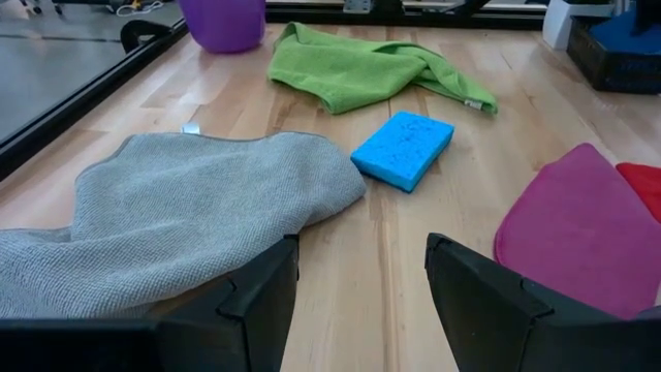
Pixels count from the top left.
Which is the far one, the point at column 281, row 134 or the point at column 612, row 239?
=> The point at column 281, row 134, by depth.
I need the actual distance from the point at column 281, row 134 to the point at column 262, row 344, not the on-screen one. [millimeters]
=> It's about 264 mm.
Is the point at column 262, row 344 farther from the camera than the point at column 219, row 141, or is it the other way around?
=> The point at column 219, row 141 sits farther back.
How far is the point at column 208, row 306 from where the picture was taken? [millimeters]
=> It's roughly 62 mm from the lens.
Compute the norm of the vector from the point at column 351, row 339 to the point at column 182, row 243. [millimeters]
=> Looks like 128 mm.
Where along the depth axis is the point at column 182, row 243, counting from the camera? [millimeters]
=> 227 mm or so.
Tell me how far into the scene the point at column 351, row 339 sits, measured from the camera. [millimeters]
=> 198 mm or so.
